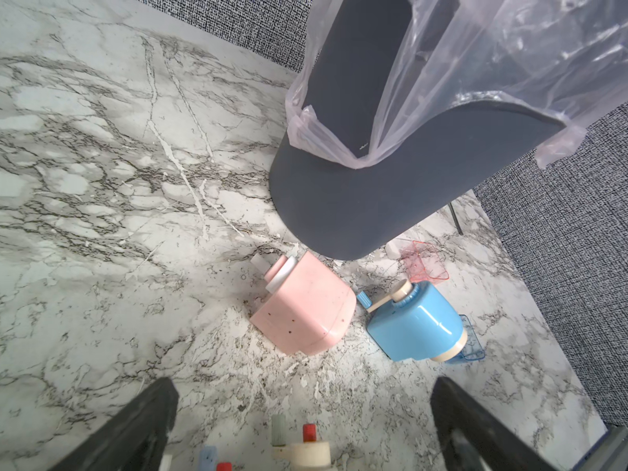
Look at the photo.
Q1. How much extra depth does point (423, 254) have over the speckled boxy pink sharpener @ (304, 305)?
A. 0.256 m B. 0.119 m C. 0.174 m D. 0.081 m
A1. A

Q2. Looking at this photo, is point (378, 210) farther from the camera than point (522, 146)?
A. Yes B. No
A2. A

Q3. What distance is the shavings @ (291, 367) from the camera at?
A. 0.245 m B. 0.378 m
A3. A

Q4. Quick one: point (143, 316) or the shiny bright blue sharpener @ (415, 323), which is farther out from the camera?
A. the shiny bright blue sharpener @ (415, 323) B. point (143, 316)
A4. A

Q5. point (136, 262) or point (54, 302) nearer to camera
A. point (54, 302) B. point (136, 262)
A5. A

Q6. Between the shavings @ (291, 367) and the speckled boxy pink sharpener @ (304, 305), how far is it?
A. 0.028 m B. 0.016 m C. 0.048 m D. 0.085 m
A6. D

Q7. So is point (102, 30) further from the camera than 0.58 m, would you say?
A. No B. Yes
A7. A

